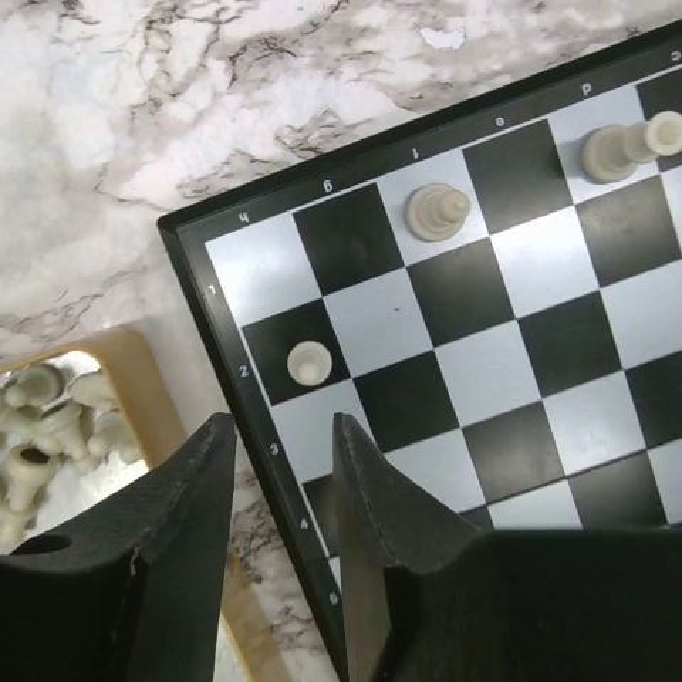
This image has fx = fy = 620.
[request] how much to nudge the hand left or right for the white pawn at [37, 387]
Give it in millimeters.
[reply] 97 millimeters left
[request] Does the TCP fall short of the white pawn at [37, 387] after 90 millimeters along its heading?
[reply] no
